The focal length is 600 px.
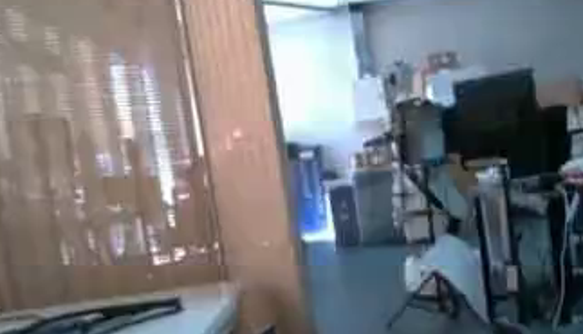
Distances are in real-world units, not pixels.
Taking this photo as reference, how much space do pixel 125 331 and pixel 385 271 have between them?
165.83 inches

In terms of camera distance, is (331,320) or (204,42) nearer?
(204,42)

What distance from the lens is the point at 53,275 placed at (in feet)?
4.607

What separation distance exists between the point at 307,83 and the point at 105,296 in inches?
233.98

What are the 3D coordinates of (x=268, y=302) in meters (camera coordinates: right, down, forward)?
(-0.043, 0.264, 1.162)

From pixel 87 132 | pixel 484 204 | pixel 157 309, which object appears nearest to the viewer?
pixel 157 309

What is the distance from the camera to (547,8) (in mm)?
7017

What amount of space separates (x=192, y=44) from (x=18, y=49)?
374 mm

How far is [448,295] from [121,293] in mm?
2479

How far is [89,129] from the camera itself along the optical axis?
1409 mm

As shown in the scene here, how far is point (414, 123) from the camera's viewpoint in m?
3.119

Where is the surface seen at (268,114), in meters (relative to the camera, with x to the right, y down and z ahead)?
(-0.037, -0.088, 1.033)

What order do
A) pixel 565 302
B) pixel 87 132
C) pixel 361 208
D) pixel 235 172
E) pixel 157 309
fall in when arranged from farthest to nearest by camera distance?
1. pixel 361 208
2. pixel 565 302
3. pixel 87 132
4. pixel 235 172
5. pixel 157 309

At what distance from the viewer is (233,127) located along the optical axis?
3.938ft

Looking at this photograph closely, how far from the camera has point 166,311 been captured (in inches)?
39.70

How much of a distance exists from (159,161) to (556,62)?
22.178 feet

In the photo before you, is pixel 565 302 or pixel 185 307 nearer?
pixel 185 307

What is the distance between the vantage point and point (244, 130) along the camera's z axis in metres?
1.147

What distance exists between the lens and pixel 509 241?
2301 mm

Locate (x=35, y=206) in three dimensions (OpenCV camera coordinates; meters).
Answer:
(-0.567, 0.091, 1.404)

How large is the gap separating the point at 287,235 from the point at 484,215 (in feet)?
8.747

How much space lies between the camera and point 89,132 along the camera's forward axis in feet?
4.624

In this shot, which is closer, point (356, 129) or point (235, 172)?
point (235, 172)
